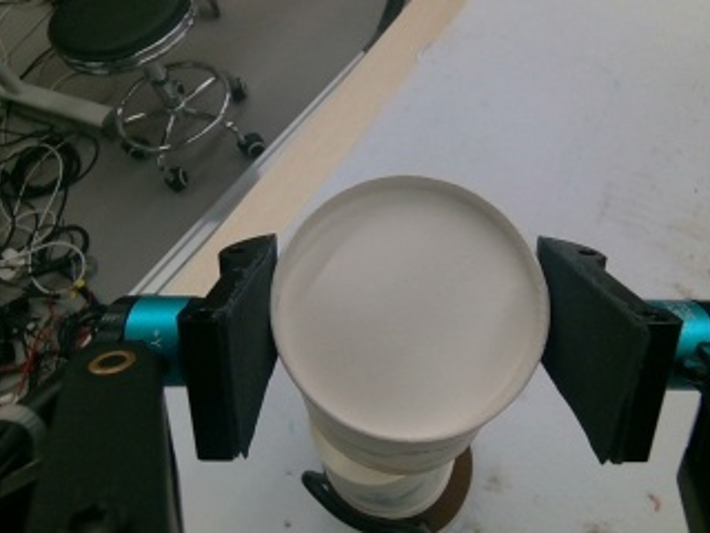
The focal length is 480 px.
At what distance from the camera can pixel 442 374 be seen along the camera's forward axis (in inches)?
3.19

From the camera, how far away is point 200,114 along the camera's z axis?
1.33 m

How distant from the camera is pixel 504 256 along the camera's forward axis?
8.6 cm

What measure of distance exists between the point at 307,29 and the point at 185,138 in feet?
1.86

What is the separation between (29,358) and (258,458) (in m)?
1.05

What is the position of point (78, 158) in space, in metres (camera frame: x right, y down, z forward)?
(-0.825, -0.322, 1.447)

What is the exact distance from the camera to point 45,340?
1167 mm

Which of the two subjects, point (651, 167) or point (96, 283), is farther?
point (96, 283)

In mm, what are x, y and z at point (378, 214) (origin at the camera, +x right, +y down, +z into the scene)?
(4, -10, 89)

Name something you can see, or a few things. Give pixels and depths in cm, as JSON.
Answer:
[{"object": "cup", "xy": [407, 316], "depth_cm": 8.3}]

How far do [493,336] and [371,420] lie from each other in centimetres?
2.5

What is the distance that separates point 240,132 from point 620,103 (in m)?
1.11

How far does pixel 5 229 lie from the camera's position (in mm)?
1353

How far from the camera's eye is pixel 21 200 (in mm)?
1397

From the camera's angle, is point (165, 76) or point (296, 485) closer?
point (296, 485)

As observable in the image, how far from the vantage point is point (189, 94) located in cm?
135.5

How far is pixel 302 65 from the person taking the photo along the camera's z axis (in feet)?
4.84

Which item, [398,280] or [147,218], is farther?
[147,218]
